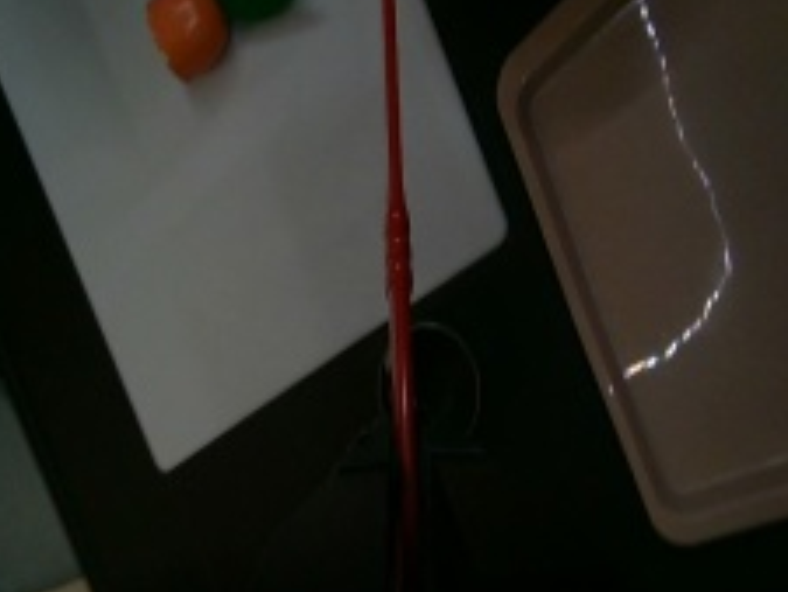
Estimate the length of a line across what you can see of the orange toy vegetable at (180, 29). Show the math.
True span ≈ 4.1 cm
Endpoints: (155, 40), (223, 11)
Apparent span = √((223 - 155)² + (40 - 11)²) = 74 px
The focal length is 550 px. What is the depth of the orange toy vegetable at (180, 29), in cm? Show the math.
Depth = focal length × true span / apparent span = 550 × 4.1 / 74 = 30.5 cm
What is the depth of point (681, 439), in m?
0.280
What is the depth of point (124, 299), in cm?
39.7
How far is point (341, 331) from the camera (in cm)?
34.2
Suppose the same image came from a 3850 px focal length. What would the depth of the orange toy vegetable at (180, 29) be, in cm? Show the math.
Depth = focal length × true span / apparent span = 3850 × 4.1 / 74 = 213.3 cm
